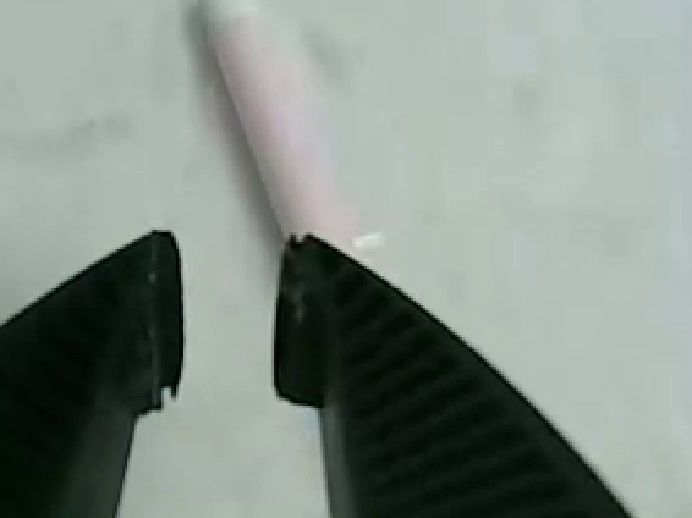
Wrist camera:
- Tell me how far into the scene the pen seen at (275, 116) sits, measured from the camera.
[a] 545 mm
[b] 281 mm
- [b] 281 mm
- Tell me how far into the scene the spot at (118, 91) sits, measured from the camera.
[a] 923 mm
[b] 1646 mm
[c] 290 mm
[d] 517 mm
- [c] 290 mm
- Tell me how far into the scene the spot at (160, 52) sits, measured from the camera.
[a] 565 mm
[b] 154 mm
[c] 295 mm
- [c] 295 mm
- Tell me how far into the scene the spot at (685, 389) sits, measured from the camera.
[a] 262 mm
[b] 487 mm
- [a] 262 mm
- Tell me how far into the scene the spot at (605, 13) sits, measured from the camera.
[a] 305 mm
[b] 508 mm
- [a] 305 mm
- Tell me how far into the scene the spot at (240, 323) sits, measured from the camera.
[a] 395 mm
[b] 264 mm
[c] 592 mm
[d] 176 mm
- [b] 264 mm
